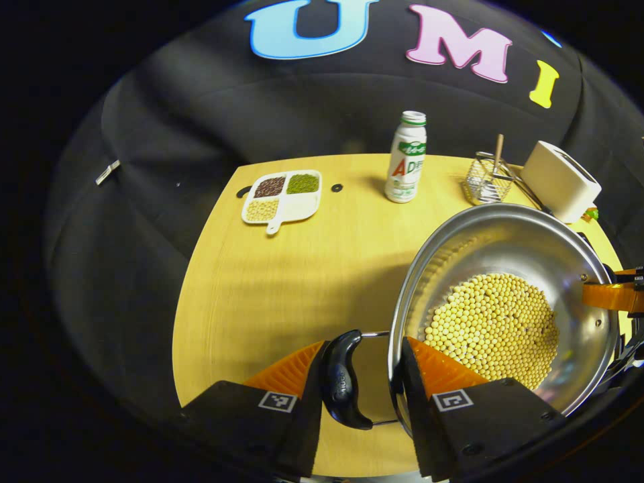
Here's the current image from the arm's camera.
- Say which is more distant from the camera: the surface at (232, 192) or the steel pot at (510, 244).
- The surface at (232, 192).
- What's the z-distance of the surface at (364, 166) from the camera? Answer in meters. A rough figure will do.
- 0.50 m.
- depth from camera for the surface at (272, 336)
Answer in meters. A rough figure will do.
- 0.27 m.
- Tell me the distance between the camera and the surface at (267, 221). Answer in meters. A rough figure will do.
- 0.39 m.
